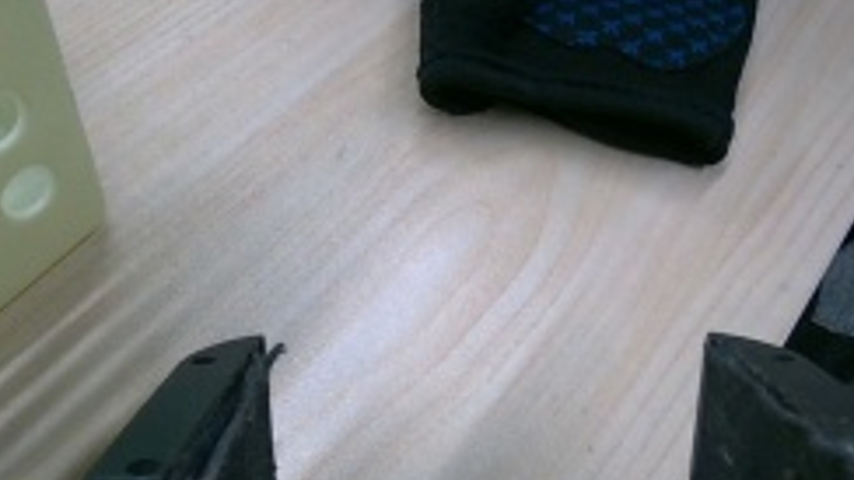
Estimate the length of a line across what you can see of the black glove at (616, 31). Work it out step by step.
Real size: about 7.3 cm
Edges: (421, 19), (746, 40)
Size in the image = sqrt((746 - 421)^2 + (40 - 19)^2) = 326 px
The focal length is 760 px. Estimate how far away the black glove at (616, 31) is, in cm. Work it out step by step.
Depth = focal length * real size / size in the image = 760 * 7.3 / 326 = 17.0 cm
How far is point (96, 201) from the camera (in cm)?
13.4
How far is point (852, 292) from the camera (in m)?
0.93
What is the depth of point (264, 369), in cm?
9.3
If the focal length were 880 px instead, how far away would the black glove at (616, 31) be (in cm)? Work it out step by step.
Depth = focal length * real size / size in the image = 880 * 7.3 / 326 = 19.7 cm
